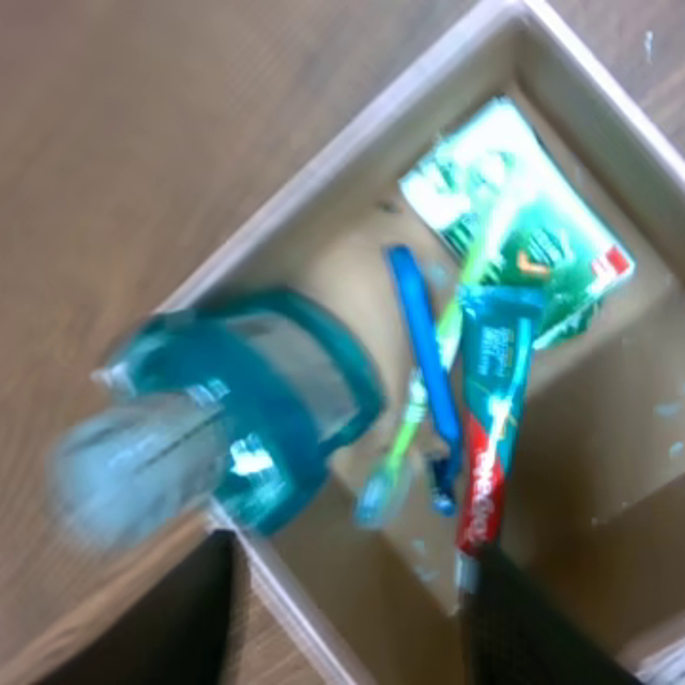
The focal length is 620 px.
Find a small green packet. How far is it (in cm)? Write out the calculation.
Location: (489, 193)
Endpoints: (448, 137), (597, 308)
Size in the image = √((597 - 448)² + (308 - 137)²) = 227 px
True size ≈ 9.1 cm
Distance from the camera = focal length · true size / size in the image = 620 · 9.1 / 227 = 24.9 cm
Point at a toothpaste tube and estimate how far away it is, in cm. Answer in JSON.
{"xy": [503, 311], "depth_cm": 24.9}
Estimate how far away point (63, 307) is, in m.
0.344
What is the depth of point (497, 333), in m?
0.251
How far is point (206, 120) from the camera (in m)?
0.307
